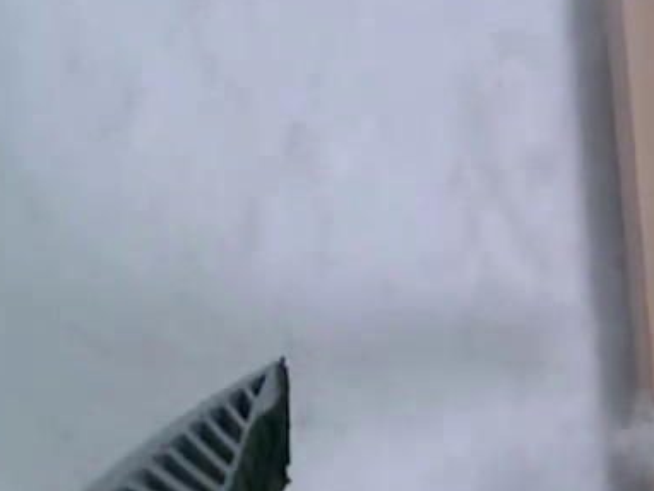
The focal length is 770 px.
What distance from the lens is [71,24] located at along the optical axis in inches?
6.00

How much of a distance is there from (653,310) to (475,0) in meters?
0.07

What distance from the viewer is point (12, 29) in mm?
153

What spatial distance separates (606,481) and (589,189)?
2.12 inches

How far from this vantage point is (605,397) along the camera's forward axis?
0.14m

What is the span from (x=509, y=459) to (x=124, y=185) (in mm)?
90

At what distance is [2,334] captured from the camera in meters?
0.15

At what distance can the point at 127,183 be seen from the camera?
0.15m

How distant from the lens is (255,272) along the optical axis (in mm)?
148

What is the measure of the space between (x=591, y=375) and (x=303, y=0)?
0.09m

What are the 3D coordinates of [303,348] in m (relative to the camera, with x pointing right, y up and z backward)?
(-0.004, -0.020, -0.146)

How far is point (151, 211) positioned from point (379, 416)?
59mm

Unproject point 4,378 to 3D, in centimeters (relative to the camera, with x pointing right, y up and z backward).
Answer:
(-6.3, -2.6, -15.1)

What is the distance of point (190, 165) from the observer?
14.9cm

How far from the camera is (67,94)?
0.499ft

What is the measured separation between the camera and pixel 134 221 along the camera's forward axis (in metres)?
0.15

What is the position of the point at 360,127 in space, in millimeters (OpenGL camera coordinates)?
(6, 22, -147)

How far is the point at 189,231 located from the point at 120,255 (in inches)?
0.56
